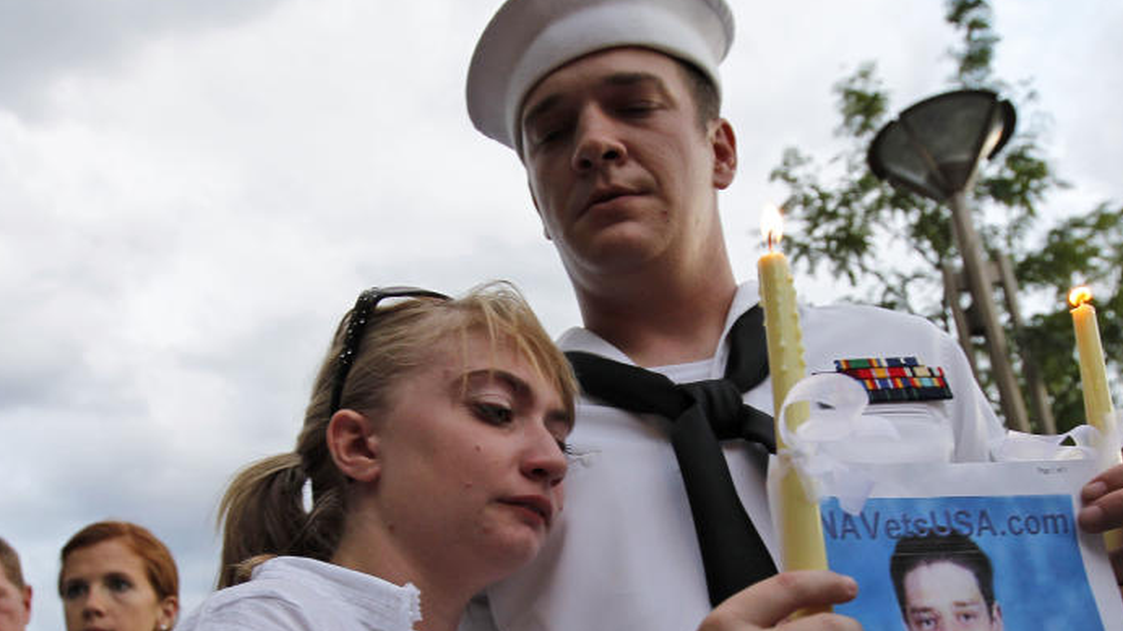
(1) If I'm looking through this camera, how far away is the lit candle located at (1105, 425)? Report lengths in mm. Number only.
Solution: 800
(2) what depth is the sunglasses on head at
Report lengths in mm. Number only.
Solution: 957
